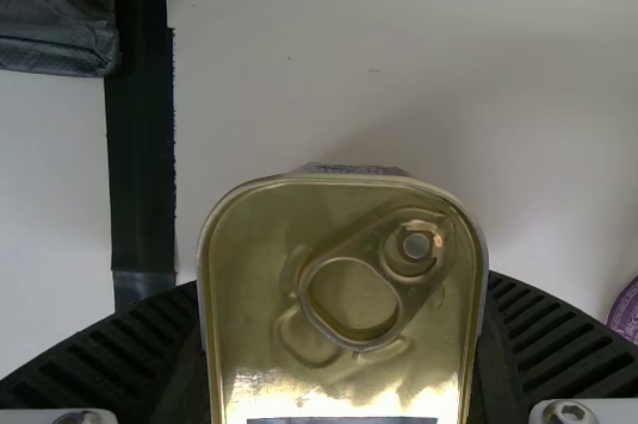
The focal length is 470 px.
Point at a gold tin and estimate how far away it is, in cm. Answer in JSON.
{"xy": [342, 281], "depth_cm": 8.5}
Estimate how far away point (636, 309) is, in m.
0.146
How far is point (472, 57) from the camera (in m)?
0.135
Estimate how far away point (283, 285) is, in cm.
8.5
